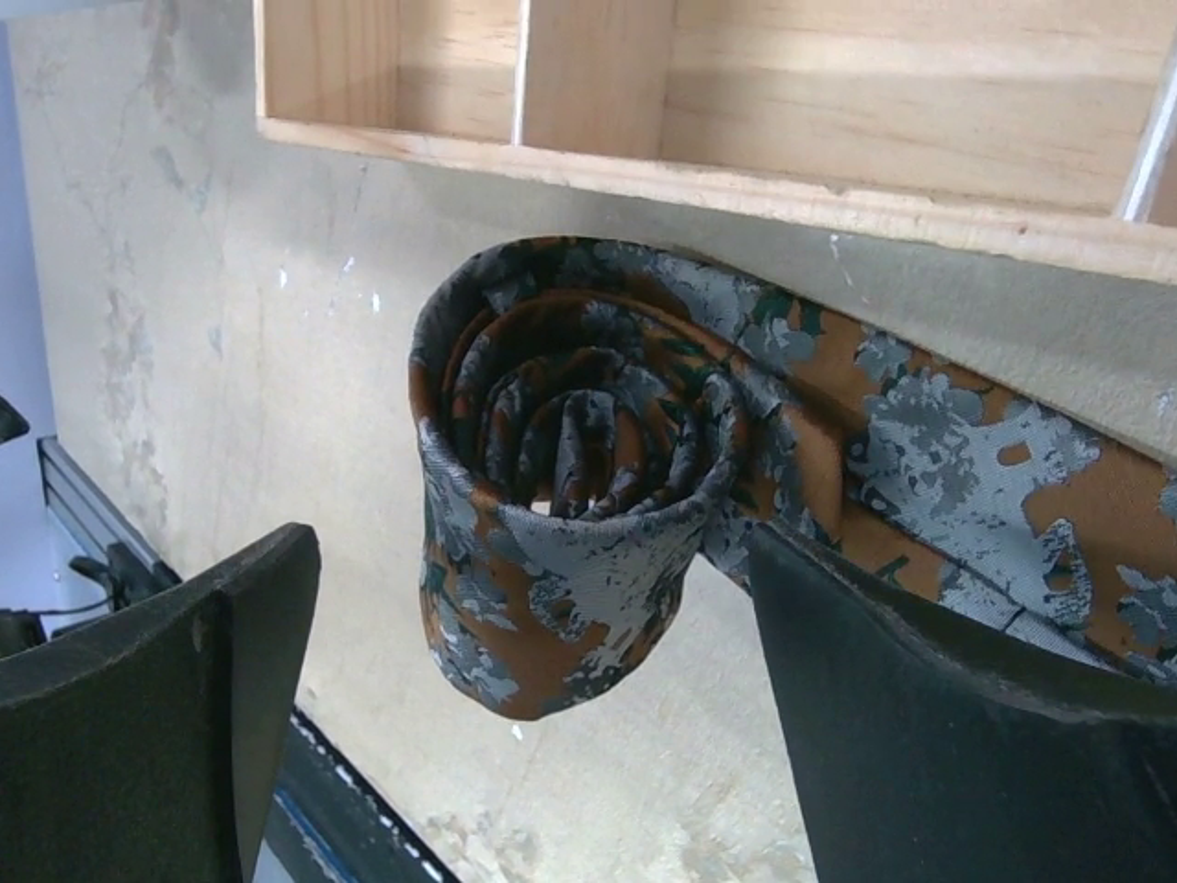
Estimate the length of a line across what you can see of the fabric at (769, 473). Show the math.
True size ≈ 12.5 cm
Edges: (425, 480), (1162, 467)
Size in pixels = sqrt((1162 - 425)^2 + (480 - 467)^2) = 737 px
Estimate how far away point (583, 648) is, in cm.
15.6
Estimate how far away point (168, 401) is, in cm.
47.3
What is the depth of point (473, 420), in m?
0.173
